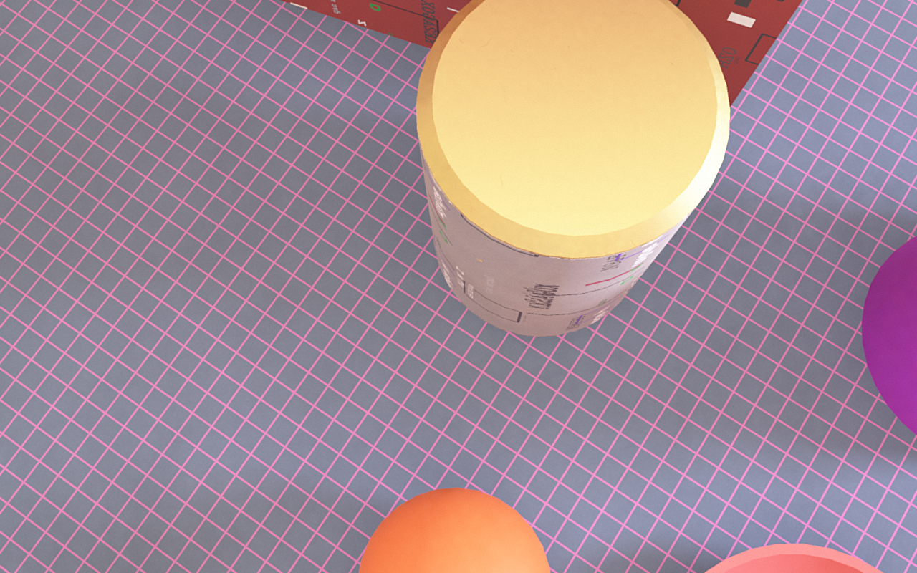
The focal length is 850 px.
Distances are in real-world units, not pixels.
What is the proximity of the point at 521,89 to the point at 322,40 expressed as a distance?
15.0 cm

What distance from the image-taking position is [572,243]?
7.52 inches

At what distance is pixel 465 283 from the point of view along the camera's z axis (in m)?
0.26

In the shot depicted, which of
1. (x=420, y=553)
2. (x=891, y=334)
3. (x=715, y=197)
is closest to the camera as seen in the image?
(x=420, y=553)

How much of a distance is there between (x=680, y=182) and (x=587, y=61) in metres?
0.04

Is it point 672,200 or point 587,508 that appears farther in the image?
point 587,508

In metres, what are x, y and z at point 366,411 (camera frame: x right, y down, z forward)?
(-0.031, 0.043, 0.291)

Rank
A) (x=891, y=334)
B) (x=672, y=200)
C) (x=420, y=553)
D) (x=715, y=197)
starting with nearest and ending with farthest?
(x=672, y=200) → (x=420, y=553) → (x=891, y=334) → (x=715, y=197)

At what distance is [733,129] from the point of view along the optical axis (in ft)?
1.03

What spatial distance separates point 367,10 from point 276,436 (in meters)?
0.16

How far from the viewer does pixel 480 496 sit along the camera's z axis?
24.7cm

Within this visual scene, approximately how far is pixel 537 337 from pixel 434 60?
123 mm

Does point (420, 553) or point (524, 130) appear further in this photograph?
point (420, 553)

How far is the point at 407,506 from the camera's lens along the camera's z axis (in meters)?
0.25

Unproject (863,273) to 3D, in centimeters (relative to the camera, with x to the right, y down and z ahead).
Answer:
(14.2, -0.4, 30.0)

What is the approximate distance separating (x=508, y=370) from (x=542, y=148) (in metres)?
0.12

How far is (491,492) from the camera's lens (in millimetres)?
284

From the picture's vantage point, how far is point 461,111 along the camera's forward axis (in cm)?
19.7

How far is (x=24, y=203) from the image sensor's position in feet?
1.02

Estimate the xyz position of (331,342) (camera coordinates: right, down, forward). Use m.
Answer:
(-0.044, 0.019, 0.297)

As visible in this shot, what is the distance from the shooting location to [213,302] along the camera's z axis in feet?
0.99

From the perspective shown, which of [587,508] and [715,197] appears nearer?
[587,508]

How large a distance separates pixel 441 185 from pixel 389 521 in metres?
0.10
